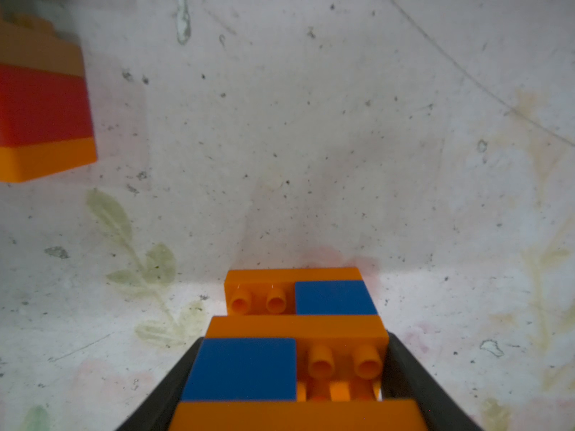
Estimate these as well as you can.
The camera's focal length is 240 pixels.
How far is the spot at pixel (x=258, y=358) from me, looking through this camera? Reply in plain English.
Relative to the camera, the spot at pixel (x=258, y=358) sits at a depth of 7.7cm.
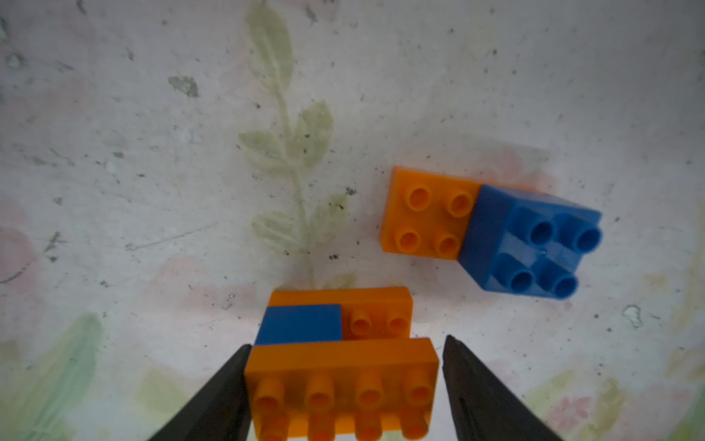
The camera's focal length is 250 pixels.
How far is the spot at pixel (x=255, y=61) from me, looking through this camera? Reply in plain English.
Relative to the camera, the spot at pixel (x=255, y=61) sits at a depth of 8.5cm.
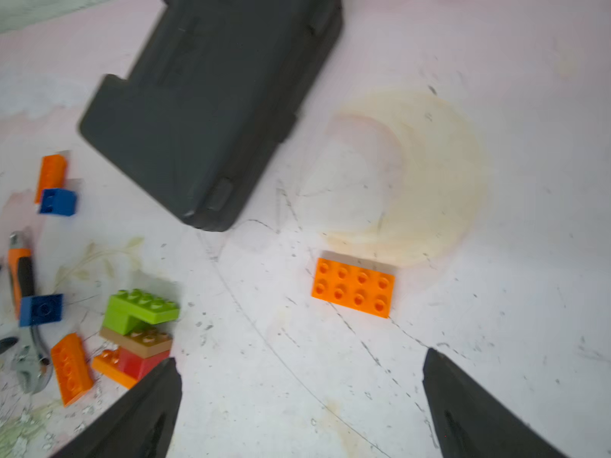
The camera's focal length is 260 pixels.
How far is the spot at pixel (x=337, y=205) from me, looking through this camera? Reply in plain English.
Relative to the camera, the spot at pixel (x=337, y=205) sits at a depth of 23.2cm.
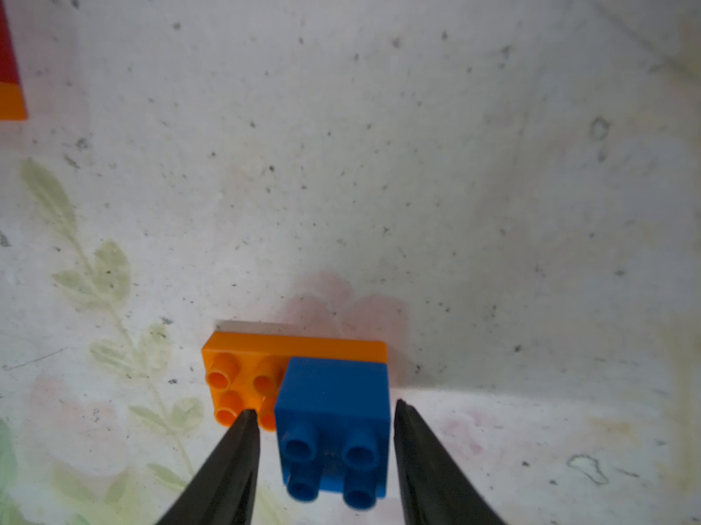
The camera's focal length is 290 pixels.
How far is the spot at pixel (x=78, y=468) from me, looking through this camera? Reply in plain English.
Relative to the camera, the spot at pixel (x=78, y=468) sits at a depth of 14.8cm.
